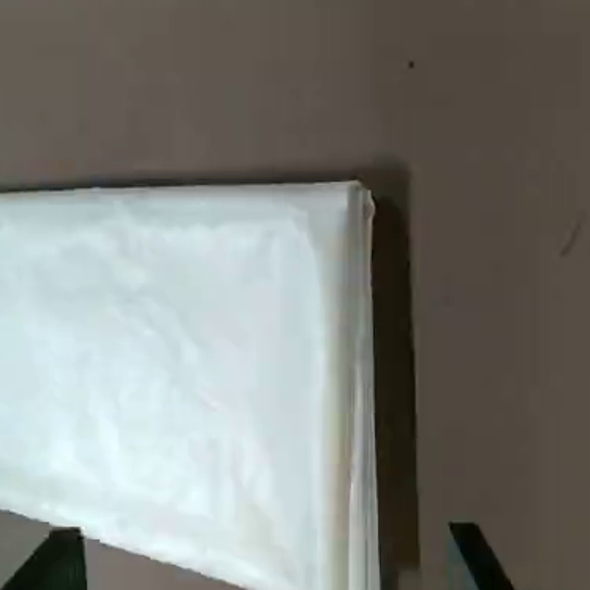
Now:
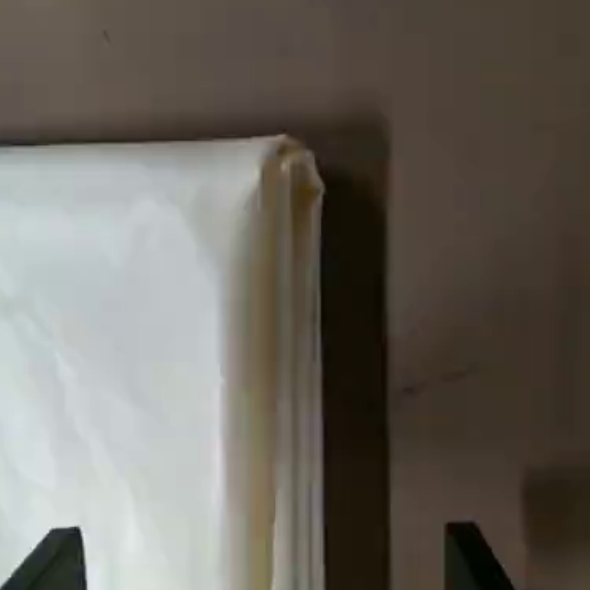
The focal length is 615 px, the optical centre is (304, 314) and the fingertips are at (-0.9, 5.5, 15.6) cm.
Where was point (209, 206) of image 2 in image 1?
[313, 224]
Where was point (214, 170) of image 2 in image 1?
[317, 202]
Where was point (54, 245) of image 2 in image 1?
[186, 248]
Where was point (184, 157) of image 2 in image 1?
[295, 194]
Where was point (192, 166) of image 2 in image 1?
[301, 200]
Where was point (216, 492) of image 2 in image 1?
[316, 411]
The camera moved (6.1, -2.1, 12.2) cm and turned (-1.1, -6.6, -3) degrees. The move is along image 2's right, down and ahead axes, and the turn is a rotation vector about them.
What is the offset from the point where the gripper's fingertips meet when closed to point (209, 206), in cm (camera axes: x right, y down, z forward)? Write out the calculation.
Same point in image 1: (313, 224)
Lens distortion: small
Without the rotation = (313, 224) rotated by (1.1, 6.6, 3) degrees = (389, 214)
Disparity in x = 389 - 209 = 180 px
Pixels from centre = 389 - 304 = 85 px
Depth = (focal length × move right - pixels from centre × move ahead) / disparity = (615 × 6.1 - 85 × 12.2) / 180 = (3751.5 - 1037) / 180 = 2714.5 / 180 = 15.1 cm
Right of the camera = (x - centre x) × depth / focal length = (209 - 304) × 15.1 / 615 = -2.3 cm
Down from the camera = (y - centre y) × depth / focal length = (206 - 314) × 15.1 / 615 = -2.7 cm
From the fingertips = (right, down, depth) - fingertips = (-2.3, -2.7, 15.1) - (-0.9, 5.5, 15.6) = (-1.4, -8.2, -0.5) cm
Would closing now pinch that exact spot? no
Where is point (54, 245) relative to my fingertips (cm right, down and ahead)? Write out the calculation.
Same point in image 1: (186, 248)
Lens distortion: small
Without the rotation = (186, 248) rotated by (1.1, 6.6, 3) degrees = (262, 233)
Disparity in x = 262 - 54 = 208 px
Pixels from centre = 262 - 304 = -42 px
Depth = (focal length × move right - pixels from centre × move ahead) / disparity = (615 × 6.1 - (-42) × 12.2) / 208 = (3751.5 - (-512.4)) / 208 = 4263.9 / 208 = 20.5 cm
Right of the camera = (x - centre x) × depth / focal length = (54 - 304) × 20.5 / 615 = -8.3 cm
Down from the camera = (y - centre y) × depth / focal length = (245 - 314) × 20.5 / 615 = -2.3 cm
From the fingertips = (right, down, depth) - fingertips = (-8.3, -2.3, 20.5) - (-0.9, 5.5, 15.6) = (-7.4, -7.8, 4.9) cm
Would closing now pinch that exact spot? no
